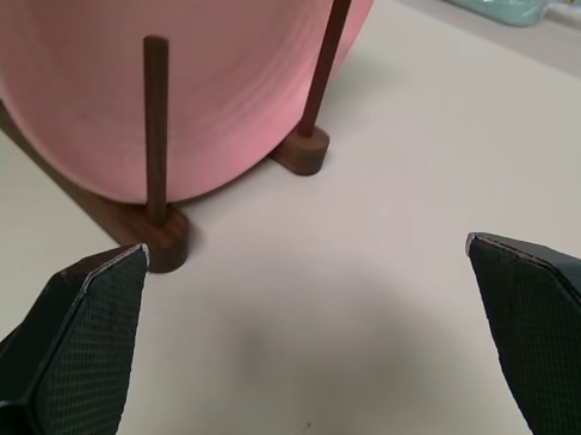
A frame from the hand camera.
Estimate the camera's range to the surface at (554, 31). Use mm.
Around 514 millimeters.
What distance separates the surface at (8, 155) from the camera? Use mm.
Around 223 millimeters.
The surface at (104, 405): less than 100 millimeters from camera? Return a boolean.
True
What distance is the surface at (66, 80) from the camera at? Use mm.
Around 158 millimeters.
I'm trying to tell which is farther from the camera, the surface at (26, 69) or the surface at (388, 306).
The surface at (388, 306).
